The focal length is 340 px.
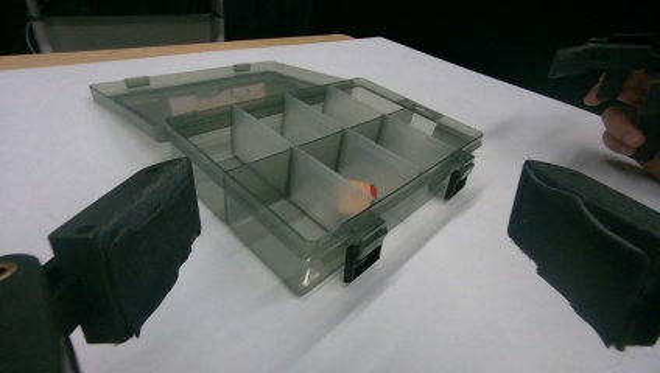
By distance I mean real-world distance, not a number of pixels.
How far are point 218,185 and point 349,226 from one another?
3.04 inches

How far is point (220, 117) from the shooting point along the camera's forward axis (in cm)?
23.1

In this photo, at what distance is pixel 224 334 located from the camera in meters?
0.145

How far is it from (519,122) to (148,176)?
0.461 m

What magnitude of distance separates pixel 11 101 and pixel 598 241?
0.375 meters

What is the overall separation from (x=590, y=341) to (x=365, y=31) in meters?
1.286

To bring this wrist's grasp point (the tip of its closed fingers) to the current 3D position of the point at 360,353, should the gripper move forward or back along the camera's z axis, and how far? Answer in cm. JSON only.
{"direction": "forward", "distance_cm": 3.7}

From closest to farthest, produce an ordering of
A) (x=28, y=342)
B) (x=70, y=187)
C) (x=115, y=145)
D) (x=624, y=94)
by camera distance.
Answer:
(x=28, y=342), (x=70, y=187), (x=115, y=145), (x=624, y=94)

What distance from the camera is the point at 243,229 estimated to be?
18.5 cm

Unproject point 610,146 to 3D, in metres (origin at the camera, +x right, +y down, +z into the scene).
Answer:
(0.297, -0.042, 0.354)

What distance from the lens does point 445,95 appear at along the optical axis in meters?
0.466

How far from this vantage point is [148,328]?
0.143 m

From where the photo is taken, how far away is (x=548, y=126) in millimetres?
435

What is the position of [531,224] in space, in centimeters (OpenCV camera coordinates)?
(4.8, 0.9, 8.0)

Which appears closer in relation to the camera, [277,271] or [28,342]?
[28,342]

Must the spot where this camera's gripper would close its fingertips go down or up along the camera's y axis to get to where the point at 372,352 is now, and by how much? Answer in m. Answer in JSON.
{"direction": "down", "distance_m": 0.072}

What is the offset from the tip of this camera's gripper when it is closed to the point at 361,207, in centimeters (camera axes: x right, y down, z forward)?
(0.7, 0.9, 7.0)

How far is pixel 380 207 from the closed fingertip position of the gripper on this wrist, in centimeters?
6.6

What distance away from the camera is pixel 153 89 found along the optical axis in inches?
12.48

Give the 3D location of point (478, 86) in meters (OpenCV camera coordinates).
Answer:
(0.234, -0.159, 0.530)

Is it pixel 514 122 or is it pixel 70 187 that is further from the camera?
pixel 514 122

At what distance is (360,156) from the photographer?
0.768 feet

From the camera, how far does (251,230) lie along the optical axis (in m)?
0.179

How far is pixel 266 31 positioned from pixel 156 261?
7.096 ft

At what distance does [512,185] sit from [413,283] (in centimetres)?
16.6

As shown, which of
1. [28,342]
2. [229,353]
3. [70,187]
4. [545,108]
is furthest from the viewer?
[545,108]

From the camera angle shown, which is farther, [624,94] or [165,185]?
[624,94]
